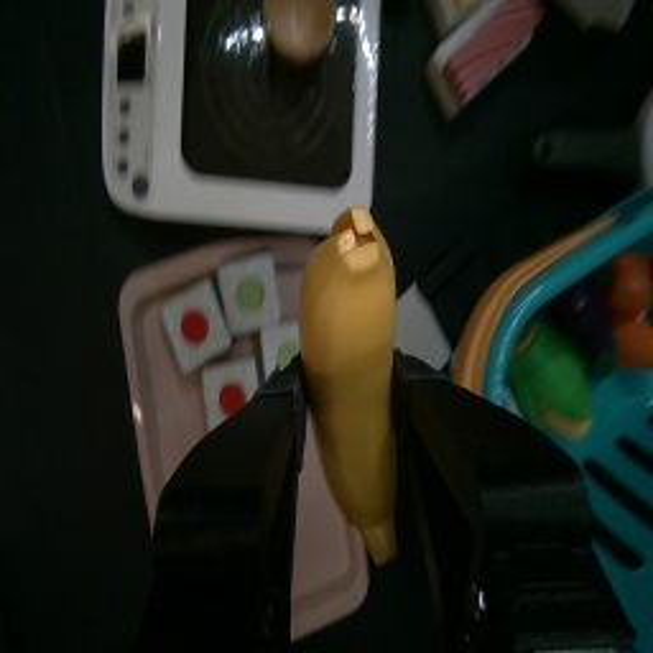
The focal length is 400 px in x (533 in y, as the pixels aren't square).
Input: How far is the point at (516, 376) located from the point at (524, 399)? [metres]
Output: 0.014 metres
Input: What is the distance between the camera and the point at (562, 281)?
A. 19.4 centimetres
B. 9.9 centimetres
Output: A. 19.4 centimetres
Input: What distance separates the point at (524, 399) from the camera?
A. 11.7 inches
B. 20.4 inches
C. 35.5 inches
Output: A. 11.7 inches
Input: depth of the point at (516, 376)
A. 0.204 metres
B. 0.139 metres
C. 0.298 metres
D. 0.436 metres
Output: C. 0.298 metres
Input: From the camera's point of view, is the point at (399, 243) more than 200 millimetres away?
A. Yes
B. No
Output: A. Yes
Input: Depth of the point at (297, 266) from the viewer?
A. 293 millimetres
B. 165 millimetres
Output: A. 293 millimetres
